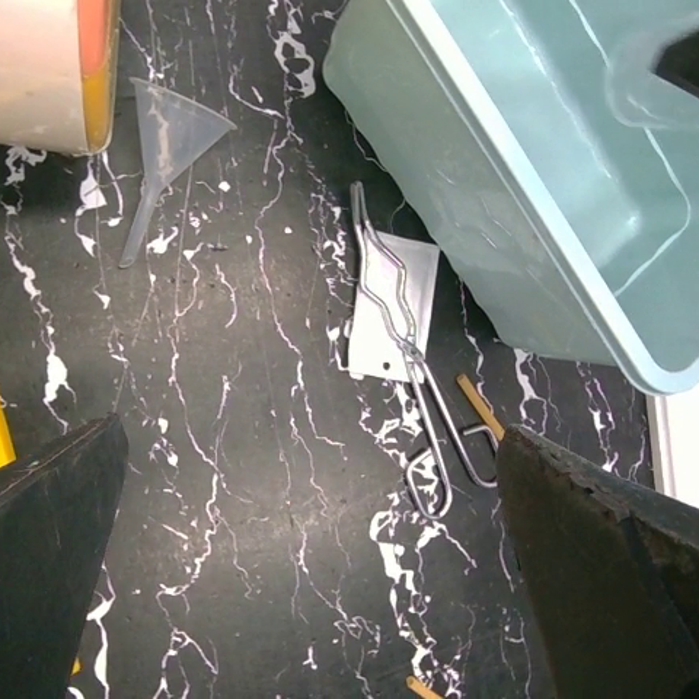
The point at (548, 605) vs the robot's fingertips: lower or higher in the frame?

In the frame, the point at (548, 605) appears lower than the robot's fingertips.

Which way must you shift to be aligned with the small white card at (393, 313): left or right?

Going by the photo, right.

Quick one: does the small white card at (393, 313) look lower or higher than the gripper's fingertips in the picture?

The small white card at (393, 313) is higher in the picture.

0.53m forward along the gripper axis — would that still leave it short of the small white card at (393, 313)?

No

